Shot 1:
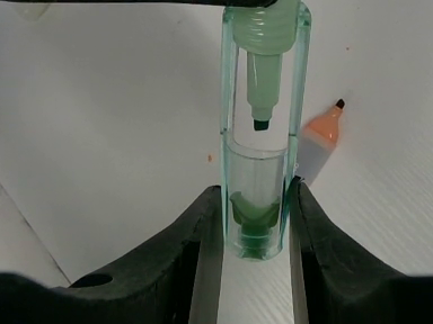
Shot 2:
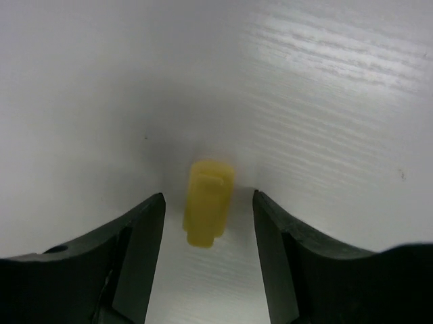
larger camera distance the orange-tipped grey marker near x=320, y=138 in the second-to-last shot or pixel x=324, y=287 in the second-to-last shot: orange-tipped grey marker near x=320, y=138 in the second-to-last shot
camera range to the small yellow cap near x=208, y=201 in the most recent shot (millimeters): 140
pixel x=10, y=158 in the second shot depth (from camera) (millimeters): 159
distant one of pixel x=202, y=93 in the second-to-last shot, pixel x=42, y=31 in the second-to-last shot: pixel x=42, y=31 in the second-to-last shot
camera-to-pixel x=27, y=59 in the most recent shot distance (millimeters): 142
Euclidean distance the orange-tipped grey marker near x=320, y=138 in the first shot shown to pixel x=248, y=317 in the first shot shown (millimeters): 125
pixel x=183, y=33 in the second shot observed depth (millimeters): 132
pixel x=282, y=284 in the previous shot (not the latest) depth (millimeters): 285
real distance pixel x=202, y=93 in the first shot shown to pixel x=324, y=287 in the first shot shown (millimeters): 252
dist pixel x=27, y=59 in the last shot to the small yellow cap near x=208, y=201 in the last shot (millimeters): 123
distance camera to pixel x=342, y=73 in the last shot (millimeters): 130
